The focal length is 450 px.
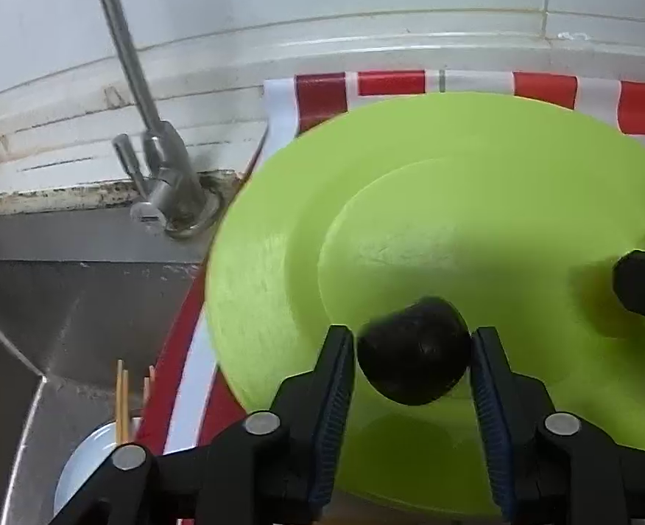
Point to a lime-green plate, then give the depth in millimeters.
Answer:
(491, 167), 212 millimeters

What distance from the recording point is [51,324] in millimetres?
237

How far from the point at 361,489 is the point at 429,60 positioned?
0.232 meters

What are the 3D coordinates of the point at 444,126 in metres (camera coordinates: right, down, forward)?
(0.064, -0.073, 0.229)

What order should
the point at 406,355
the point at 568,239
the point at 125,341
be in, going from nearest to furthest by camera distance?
the point at 406,355 → the point at 568,239 → the point at 125,341

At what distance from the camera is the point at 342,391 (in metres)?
0.102

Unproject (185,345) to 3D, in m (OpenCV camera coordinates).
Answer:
(-0.059, 0.035, 0.186)

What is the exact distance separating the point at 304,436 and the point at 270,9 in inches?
10.10

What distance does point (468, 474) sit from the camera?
0.380 feet

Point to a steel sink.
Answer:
[12, 351]

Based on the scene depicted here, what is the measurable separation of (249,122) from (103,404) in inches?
7.78

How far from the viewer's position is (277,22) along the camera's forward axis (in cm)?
25.8

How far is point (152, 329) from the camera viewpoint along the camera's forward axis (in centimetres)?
22.1

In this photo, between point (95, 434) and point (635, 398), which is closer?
point (635, 398)

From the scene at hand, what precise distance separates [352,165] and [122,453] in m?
0.177

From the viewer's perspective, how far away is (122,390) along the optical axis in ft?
0.660

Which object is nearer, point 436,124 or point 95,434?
point 95,434

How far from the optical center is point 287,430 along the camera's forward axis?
0.082 meters

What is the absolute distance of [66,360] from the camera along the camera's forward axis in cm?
21.9
